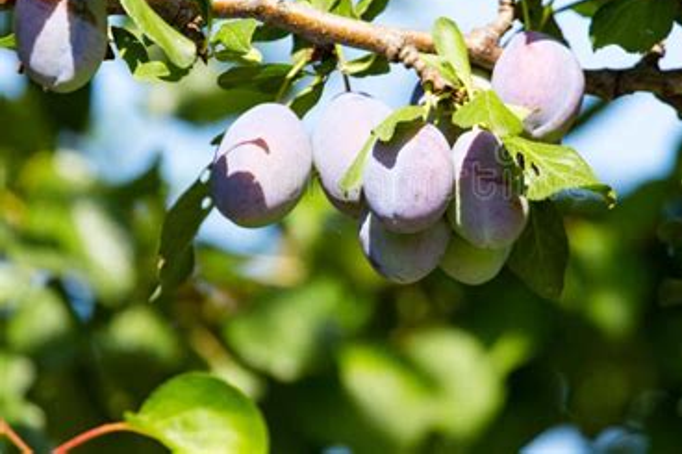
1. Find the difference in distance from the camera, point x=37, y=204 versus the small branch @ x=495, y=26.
Approximately 0.383 m.
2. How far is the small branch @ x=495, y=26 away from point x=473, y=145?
Looks like 0.080 m.
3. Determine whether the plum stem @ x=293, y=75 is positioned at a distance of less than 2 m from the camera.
yep
